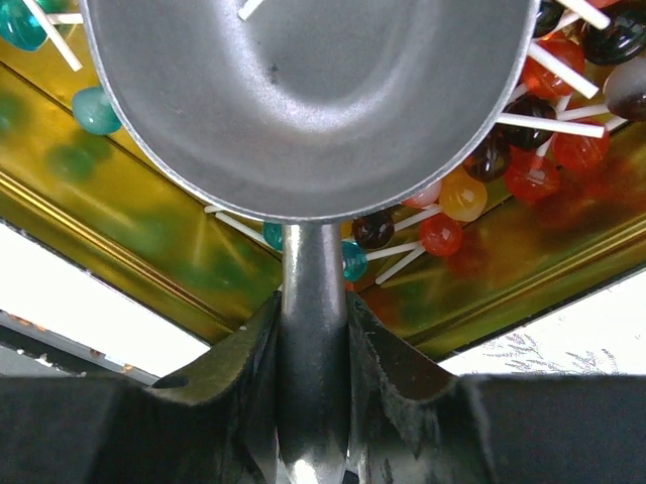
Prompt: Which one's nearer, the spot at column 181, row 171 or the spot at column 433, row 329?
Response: spot at column 181, row 171

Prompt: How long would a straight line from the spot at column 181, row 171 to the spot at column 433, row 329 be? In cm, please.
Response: 8.9

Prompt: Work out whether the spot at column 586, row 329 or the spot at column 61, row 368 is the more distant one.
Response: spot at column 61, row 368

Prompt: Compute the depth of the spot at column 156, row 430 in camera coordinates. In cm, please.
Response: 4.2

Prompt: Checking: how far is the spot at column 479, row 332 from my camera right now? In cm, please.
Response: 11.9

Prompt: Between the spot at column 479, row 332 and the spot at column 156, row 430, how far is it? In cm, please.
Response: 9.7

